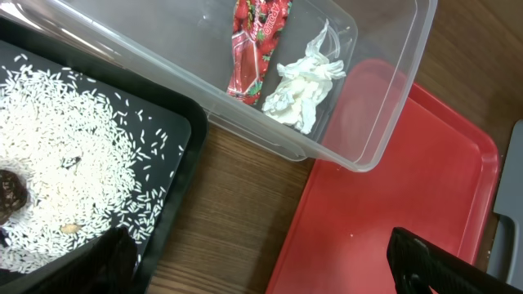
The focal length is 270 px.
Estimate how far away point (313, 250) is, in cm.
30.1
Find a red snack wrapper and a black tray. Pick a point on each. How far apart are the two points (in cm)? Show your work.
Red snack wrapper: pixel (260, 15), depth ≈ 26.5 cm
Black tray: pixel (41, 45), depth ≈ 19.5 cm
Gap in the image plane ≈ 17.2 cm
Depth gap = 26.5 − 19.5 = 7.0 cm
Total distance = √(gap in the image plane² + depth gap²) = √(17.2² + 7.0²) = 18.6 cm
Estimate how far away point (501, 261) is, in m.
0.399
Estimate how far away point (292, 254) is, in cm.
29.1
